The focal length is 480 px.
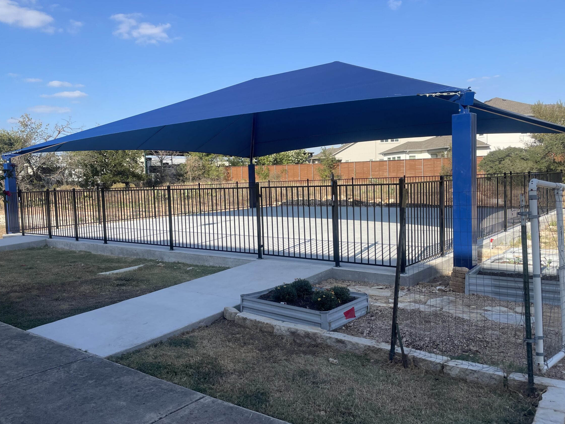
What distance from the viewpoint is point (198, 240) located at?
1211 cm

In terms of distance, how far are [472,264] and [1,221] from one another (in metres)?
20.6

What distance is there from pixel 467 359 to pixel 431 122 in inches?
422

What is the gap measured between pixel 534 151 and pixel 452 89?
1991cm

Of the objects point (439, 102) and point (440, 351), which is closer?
point (440, 351)

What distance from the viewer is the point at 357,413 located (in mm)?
3441

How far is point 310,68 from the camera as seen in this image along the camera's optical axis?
12.4m

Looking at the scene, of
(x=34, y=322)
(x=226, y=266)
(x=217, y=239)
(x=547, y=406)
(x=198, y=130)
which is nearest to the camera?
(x=547, y=406)

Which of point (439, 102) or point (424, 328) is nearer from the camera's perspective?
point (424, 328)

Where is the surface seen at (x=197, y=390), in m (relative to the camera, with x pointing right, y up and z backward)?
(-0.69, -1.46, -3.84)

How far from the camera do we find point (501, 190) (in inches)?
541

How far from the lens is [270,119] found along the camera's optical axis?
50.1ft

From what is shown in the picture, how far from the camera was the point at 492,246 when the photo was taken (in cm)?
1041

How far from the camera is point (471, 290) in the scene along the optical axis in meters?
6.83

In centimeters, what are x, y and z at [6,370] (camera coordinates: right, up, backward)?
(-250, -144, -422)

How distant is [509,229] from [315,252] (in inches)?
223

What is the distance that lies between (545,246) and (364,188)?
57.3ft

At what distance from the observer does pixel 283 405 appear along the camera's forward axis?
357cm

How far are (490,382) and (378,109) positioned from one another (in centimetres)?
916

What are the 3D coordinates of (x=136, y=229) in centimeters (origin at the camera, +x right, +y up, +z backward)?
(-458, -56, -1474)

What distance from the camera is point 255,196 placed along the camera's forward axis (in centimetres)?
953

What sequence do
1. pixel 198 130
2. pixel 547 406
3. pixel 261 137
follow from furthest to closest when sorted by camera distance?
pixel 261 137, pixel 198 130, pixel 547 406

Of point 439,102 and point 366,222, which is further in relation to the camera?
point 366,222
